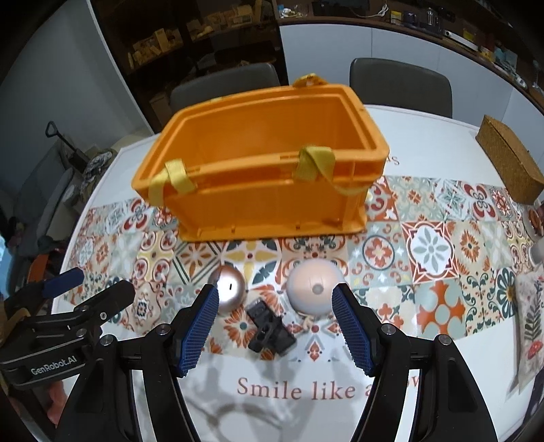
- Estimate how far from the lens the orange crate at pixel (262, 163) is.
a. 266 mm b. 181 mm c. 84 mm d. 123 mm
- b
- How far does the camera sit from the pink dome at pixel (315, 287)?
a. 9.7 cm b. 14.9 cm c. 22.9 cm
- c
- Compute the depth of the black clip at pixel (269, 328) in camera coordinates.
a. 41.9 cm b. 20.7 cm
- b
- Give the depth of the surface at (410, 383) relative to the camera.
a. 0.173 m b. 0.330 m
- a
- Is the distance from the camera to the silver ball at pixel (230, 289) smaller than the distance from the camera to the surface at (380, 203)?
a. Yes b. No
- a
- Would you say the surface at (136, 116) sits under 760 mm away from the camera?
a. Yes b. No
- b
